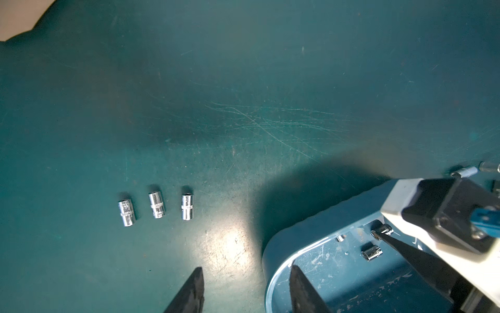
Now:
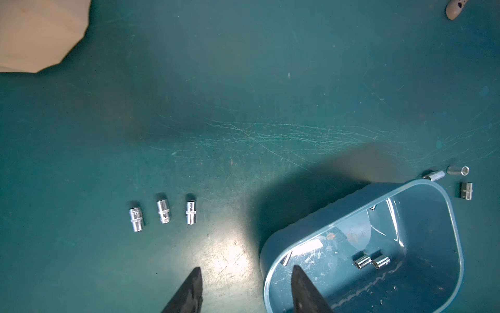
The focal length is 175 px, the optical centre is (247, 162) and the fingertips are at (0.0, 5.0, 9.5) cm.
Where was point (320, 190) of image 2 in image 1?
[333, 185]
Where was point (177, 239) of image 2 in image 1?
[172, 234]
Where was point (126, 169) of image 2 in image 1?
[114, 157]
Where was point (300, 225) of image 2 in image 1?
[308, 225]
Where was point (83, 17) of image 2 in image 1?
out of view
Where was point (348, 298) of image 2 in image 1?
[357, 302]
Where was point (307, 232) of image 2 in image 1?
[317, 234]
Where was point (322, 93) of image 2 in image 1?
[341, 73]
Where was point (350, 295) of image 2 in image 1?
[359, 300]
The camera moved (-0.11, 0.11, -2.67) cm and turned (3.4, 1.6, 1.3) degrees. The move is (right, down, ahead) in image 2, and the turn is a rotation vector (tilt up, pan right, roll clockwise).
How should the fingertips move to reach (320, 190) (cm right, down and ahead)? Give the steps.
Match in image 1: (333, 185)
Lens distortion: small
Corrected for the turn = (333, 185) rotated by (-3.4, -1.6, -1.3) degrees = (328, 193)
Disparity in x = 328 − 320 = 8 px, too small to triangulate
Estimated depth ≈ 24.6 cm
Right of the camera ≈ 10.2 cm
Down from the camera ≈ 3.6 cm
Offset = (right, down, depth) − fingertips = (10.2, 3.6, 24.6) − (0.0, 5.0, 9.5) = (10.2, -1.4, 15.1) cm
Between the fingers? no
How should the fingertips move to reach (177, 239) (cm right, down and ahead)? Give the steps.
Match in image 1: (172, 234)
Lens distortion: small
Corrected for the turn = (172, 234) rotated by (-3.4, -1.6, -1.3) degrees = (166, 249)
Disparity in x = 166 − 177 = -11 px
Pixels from centre = 166 − 247 = -81 px
Depth = (focal length × move right − pixels from centre × move ahead) / disparity = (175 × (-0.11) − (-81) × (-2.67)) / (-11) = (-19.25 − 216.27) / (-11) = -235.52 / (-11) = 21.4 cm
Right of the camera ≈ -8.6 cm
Down from the camera ≈ 8.7 cm
Offset = (right, down, depth) − fingertips = (-8.6, 8.7, 21.4) − (0.0, 5.0, 9.5) = (-8.6, 3.7, 11.9) cm
Between the fingers? no
